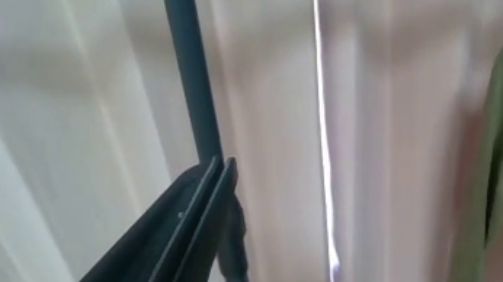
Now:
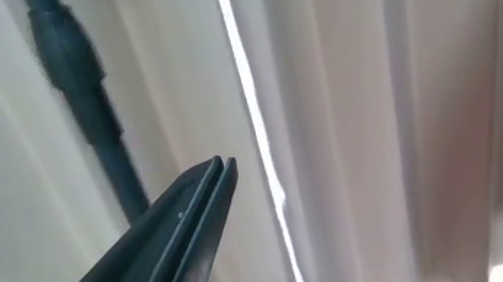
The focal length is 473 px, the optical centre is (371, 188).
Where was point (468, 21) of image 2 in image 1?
out of view
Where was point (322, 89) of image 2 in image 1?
[390, 180]
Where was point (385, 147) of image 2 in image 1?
[435, 232]
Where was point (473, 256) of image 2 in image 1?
out of view
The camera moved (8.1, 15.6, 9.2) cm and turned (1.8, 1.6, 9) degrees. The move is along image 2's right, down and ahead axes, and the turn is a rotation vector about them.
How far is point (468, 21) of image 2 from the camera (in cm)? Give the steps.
Match in image 1: out of view, so can't triangulate
Depth by eye ≈ 71.9 cm
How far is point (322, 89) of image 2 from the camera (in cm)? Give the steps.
Match in image 1: (390, 180)
Lens distortion: small
Without the rotation = (390, 180) rotated by (-1.8, -1.6, -9) degrees = (377, 193)
Disparity in y = 193 - 89 = 104 px
Pixels from centre = 193 - 188 = 5 px
Depth = (focal length × move down - pixels from centre × move ahead) / disparity = (473 × 15.6 - 5 × 9.2) / 104 = (7378.8 - 46) / 104 = 7332.8 / 104 = 70.5 cm
